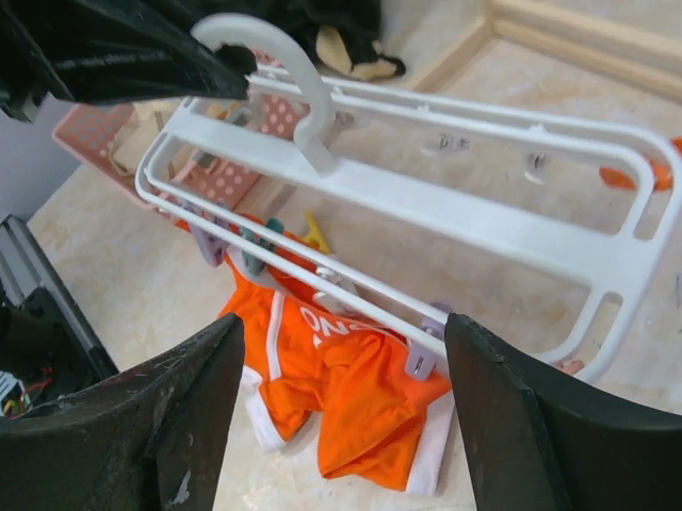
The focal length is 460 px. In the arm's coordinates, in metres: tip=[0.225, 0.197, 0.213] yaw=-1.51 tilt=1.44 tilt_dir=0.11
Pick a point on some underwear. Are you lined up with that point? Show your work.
Underwear: pixel (324, 359)
Spot straight below the gripper: (465, 438)
Gap right in the image ≈ -0.094 m
Gap up in the image ≈ 0.059 m
Image right, in the arm's axes = (cos(yaw), sin(yaw)) = (cos(-1.51), sin(-1.51)) = (0.061, -0.998)
Image up, in the arm's axes = (-sin(yaw), cos(yaw)) = (0.998, 0.061)
Move = gap right × image right + gap up × image up = -0.094 × (0.061, -0.998) + 0.059 × (0.998, 0.061) = (0.053, 0.097) m
New position = tip + move = (0.225, 0.197) + (0.053, 0.097) = (0.278, 0.294) m
Distance to move = √(0.053² + 0.097²) = 0.111 m
Lined up (within 0.02 m)? 0.111 ≥ 0.02, so no
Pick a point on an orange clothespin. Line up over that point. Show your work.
Orange clothespin: pixel (666, 183)
Spot straight below the gripper: (465, 438)
Gap right in the image ≈ 0.122 m
Gap up in the image ≈ 0.069 m
Image right, in the arm's axes = (cos(yaw), sin(yaw)) = (cos(-1.51), sin(-1.51)) = (0.061, -0.998)
Image up, in the arm's axes = (-sin(yaw), cos(yaw)) = (0.998, 0.061)
Move = gap right × image right + gap up × image up = 0.122 × (0.061, -0.998) + 0.069 × (0.998, 0.061) = (0.076, -0.118) m
New position = tip + move = (0.225, 0.197) + (0.076, -0.118) = (0.301, 0.079) m
Distance to move = √(0.076² + (-0.118)²) = 0.140 m
Lined up to begin with (within 0.02 m)? 0.140 ≥ 0.02, so no
